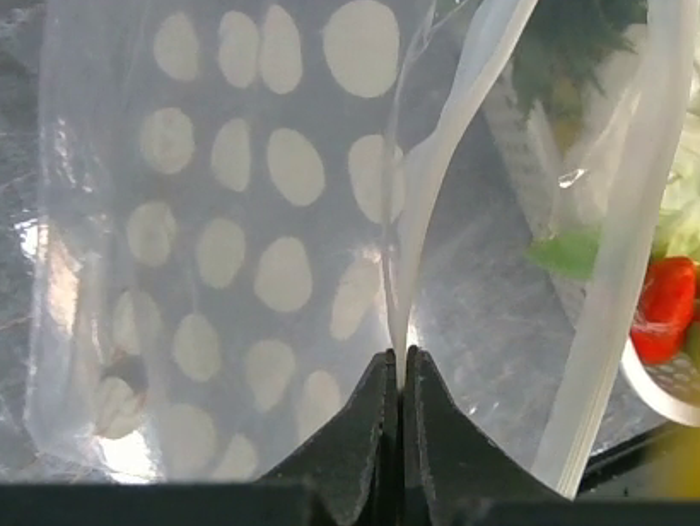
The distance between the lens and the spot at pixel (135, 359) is 0.331 metres.
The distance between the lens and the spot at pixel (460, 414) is 0.106 metres.
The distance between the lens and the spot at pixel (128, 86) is 0.316 metres.
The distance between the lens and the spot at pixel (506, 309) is 0.384 metres.
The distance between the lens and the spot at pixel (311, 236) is 0.316 metres.
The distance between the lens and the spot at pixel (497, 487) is 0.078 metres.
